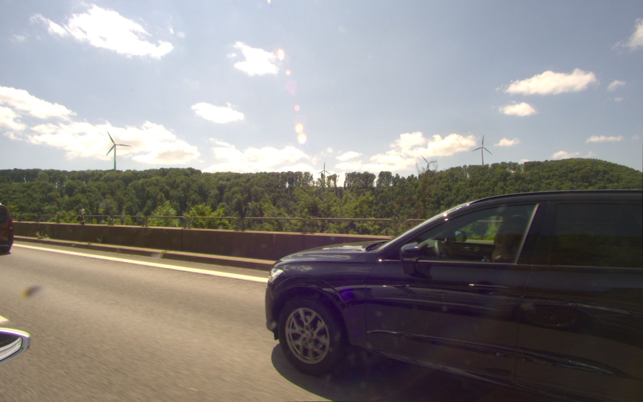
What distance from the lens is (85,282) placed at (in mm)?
7140

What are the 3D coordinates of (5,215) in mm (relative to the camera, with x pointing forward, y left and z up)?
(11652, 11210, -288)

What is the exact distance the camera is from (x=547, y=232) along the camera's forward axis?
2.59 meters

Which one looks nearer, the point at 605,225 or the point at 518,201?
the point at 605,225

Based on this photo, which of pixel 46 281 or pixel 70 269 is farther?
pixel 70 269

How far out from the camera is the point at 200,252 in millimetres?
10576

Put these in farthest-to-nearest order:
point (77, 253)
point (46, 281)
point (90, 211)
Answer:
point (90, 211), point (77, 253), point (46, 281)

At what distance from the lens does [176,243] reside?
11262 mm

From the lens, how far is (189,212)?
72.5 feet

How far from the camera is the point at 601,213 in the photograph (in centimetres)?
211

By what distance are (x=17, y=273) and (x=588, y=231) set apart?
11.1m

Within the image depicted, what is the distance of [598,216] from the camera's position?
7.00 feet

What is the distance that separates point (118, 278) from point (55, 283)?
1.18 m

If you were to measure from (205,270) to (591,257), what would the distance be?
26.1 feet

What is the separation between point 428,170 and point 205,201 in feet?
51.2

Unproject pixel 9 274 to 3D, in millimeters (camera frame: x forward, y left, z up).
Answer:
(7981, 7587, -1571)

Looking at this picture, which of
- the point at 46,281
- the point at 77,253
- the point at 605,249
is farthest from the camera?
the point at 77,253

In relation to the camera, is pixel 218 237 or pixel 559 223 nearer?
pixel 559 223

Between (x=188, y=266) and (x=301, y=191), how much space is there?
5334 mm

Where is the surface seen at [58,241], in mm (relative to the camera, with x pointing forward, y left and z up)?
(14533, 11634, -1451)

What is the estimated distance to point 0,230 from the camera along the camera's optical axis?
11436mm

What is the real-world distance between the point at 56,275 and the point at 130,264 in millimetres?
1840

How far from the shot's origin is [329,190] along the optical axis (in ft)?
44.7
